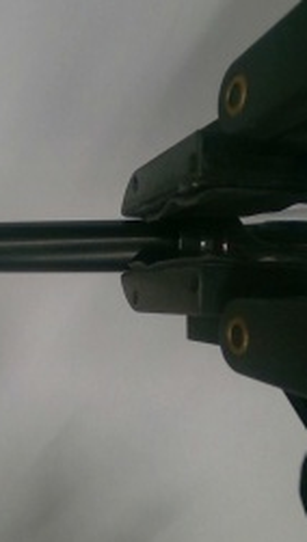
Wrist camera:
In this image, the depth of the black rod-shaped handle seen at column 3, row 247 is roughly eighty-seven millimetres.
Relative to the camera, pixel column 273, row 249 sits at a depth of eighty-six millimetres.
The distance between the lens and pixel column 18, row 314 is two hundred two millimetres.
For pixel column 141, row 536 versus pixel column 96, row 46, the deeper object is pixel column 141, row 536.
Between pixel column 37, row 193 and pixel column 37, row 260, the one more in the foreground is pixel column 37, row 260.
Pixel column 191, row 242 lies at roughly eighty-eight millimetres from the camera.
